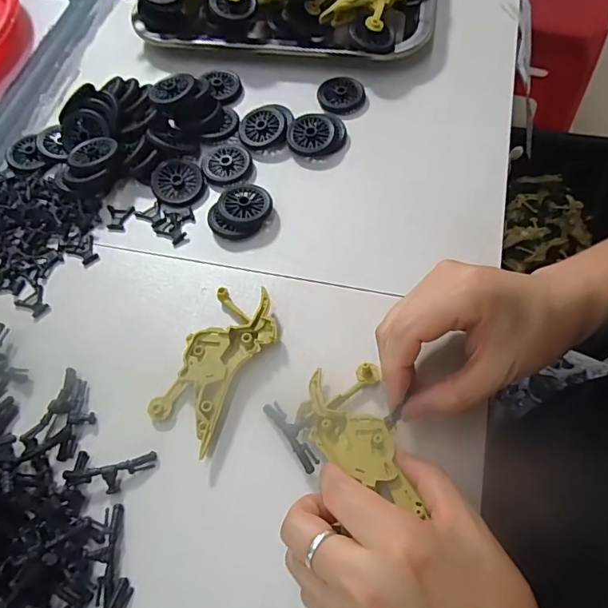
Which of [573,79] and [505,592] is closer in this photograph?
[505,592]

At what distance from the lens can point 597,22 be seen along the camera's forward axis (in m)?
1.024

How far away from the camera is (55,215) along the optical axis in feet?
1.137

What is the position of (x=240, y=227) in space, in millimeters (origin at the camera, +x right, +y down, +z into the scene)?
(-44, -52, 332)

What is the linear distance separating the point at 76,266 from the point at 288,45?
25.1 centimetres

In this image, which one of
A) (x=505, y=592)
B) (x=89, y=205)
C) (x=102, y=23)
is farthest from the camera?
(x=102, y=23)

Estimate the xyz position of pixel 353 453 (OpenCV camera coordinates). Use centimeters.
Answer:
(2.7, 8.1, 24.4)

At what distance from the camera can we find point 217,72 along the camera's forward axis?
1.389 feet

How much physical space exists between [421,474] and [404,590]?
0.066 metres

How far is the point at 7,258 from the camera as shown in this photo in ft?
1.106

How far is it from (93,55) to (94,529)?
1.349 feet

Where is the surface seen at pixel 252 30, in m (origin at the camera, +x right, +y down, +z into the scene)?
(-0.047, -0.247, 0.445)

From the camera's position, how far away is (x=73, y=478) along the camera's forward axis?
253 millimetres

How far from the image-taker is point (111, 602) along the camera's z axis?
22.5cm

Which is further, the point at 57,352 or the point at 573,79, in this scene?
the point at 573,79

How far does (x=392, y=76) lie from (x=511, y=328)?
0.892 ft

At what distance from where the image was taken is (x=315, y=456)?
0.248m

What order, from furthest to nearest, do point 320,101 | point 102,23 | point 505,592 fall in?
point 102,23 > point 320,101 > point 505,592

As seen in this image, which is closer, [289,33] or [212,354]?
[212,354]

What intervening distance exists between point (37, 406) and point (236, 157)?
222 mm

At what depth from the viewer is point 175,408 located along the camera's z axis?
27.8 cm

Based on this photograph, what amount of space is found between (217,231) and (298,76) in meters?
0.177

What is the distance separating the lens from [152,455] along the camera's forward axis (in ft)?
0.863
